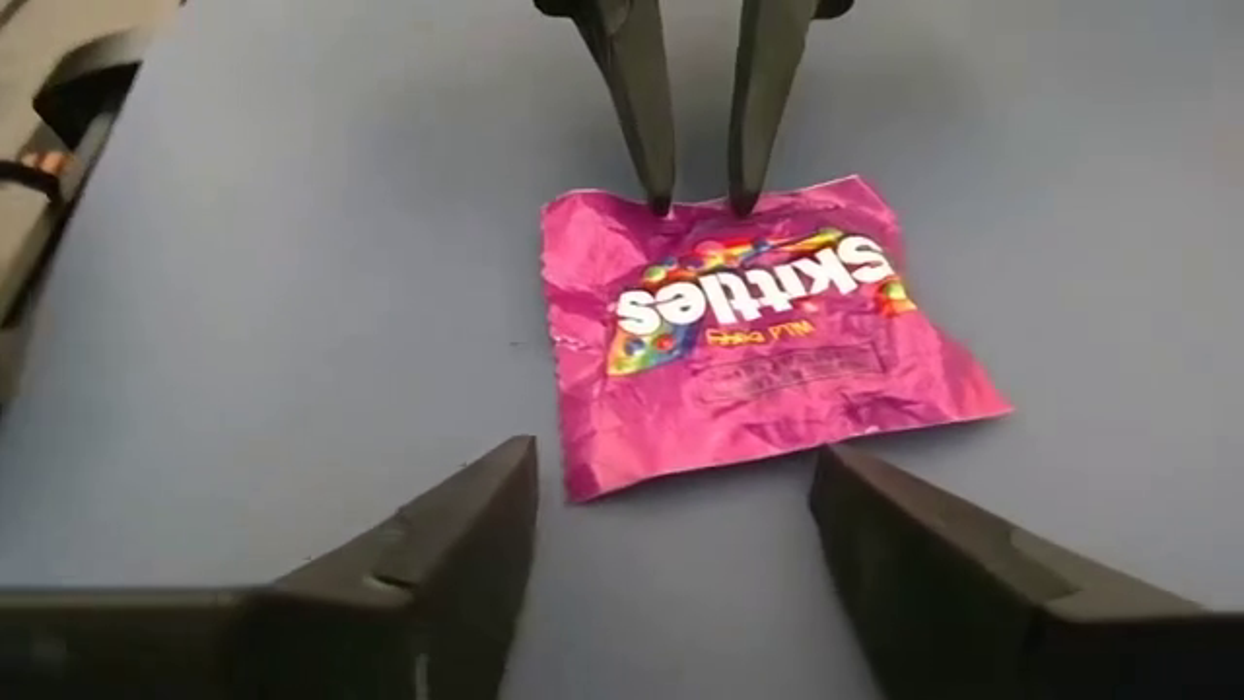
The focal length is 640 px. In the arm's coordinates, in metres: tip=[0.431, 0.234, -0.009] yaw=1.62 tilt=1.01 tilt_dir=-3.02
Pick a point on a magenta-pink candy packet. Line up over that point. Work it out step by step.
Magenta-pink candy packet: at (749, 349)
Where the gripper would land: (688, 459)
Error right in the image ≈ 0.012 m
Error up in the image ≈ 0.017 m
Image right, in the arm's axes = (cos(yaw), sin(yaw)) = (cos(1.62), sin(1.62)) = (-0.049, 0.999)
Image up, in the arm's axes = (-sin(yaw), cos(yaw)) = (-0.999, -0.049)
Move = error right × image right + error up × image up = 0.012 × (-0.049, 0.999) + 0.017 × (-0.999, -0.049) = (-0.018, 0.011) m
New position = tip + move = (0.431, 0.234) + (-0.018, 0.011) = (0.413, 0.245) m
Length of the move = √((-0.018)² + 0.011²) = 0.021 m
Lined up already (within 0.02 m)? 0.021 ≥ 0.02, so no
